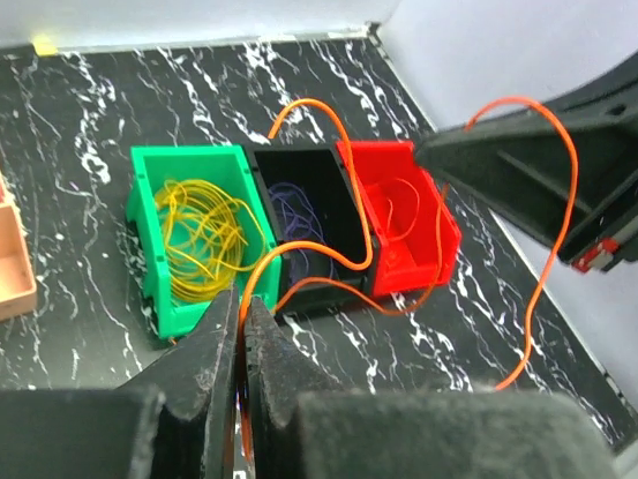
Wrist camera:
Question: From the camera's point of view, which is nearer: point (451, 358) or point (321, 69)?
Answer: Point (451, 358).

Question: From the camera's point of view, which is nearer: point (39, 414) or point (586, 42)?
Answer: Point (39, 414).

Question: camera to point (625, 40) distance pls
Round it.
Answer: 65 centimeters.

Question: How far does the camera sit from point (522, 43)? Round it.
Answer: 75 centimeters.

